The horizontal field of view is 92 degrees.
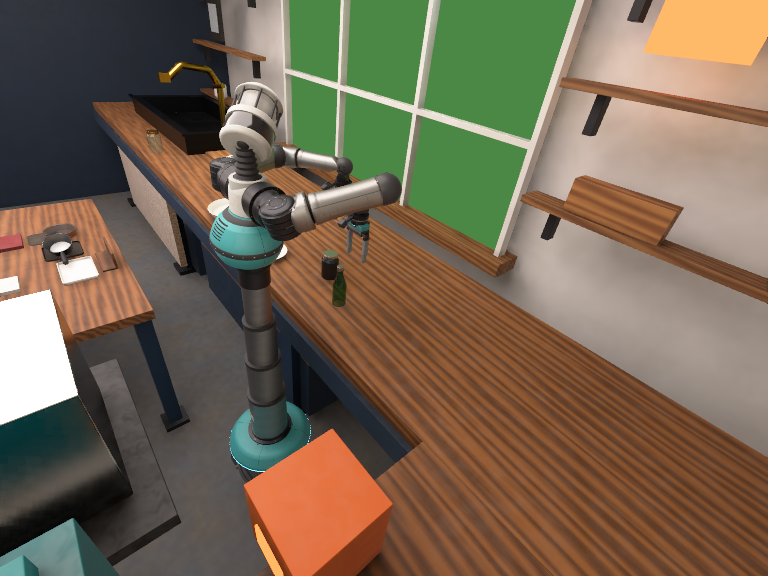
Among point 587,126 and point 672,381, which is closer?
point 587,126

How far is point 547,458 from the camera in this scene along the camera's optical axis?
41.24 inches

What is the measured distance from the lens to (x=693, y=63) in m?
1.470

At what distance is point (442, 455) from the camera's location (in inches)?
40.09

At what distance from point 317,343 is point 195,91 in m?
4.488

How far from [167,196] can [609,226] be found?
101.00 inches

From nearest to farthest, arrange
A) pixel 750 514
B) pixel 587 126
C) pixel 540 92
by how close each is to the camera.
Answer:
pixel 750 514
pixel 587 126
pixel 540 92

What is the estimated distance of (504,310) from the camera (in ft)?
5.289

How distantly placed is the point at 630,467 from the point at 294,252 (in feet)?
5.037

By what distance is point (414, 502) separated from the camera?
908mm

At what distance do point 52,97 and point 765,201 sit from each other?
552.4 cm

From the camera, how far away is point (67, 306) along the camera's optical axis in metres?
1.595

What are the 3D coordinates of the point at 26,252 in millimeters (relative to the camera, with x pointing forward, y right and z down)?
(1878, -1823, -181)

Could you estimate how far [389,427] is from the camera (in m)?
1.151

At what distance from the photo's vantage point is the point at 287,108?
3.596m

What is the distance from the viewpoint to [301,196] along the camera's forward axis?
946 mm

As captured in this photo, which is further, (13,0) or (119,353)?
(13,0)

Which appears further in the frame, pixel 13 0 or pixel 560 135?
pixel 13 0

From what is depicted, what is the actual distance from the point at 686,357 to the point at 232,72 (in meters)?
5.214

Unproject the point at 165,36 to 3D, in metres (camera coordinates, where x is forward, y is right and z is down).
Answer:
(4.014, -2.382, -2.742)

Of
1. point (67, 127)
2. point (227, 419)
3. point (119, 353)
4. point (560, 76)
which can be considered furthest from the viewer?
point (67, 127)

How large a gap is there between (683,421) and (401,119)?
231.8cm

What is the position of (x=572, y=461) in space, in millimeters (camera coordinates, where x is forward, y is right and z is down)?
(1049, 537, 494)
